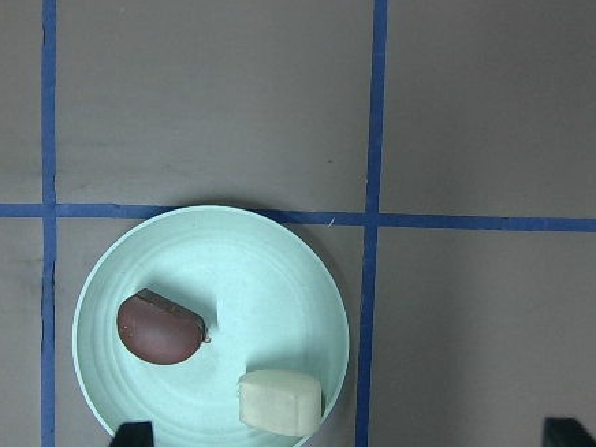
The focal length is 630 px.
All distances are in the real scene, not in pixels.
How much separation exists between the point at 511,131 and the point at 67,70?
1.094ft

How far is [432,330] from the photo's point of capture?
1.591 feet

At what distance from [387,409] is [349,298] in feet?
0.30

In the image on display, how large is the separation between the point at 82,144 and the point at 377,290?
0.25 metres

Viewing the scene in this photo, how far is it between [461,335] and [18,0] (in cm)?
41.5

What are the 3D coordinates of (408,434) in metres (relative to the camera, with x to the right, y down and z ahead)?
(0.085, 0.163, 0.493)

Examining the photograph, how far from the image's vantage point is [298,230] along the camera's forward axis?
1.567 ft

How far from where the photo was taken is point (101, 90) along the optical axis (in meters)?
0.47

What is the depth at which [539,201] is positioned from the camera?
1.559ft

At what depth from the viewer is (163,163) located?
1.551 ft

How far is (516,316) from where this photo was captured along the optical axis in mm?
484

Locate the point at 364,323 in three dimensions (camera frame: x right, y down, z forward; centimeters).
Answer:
(5.1, 7.6, 48.5)

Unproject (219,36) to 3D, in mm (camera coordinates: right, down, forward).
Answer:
(-58, -138, 463)

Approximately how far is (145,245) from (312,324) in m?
0.14

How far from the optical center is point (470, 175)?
473 millimetres

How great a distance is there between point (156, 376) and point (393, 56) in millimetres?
300

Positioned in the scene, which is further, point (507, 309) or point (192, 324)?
point (507, 309)

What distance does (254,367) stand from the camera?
0.49 m

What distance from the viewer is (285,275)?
478mm
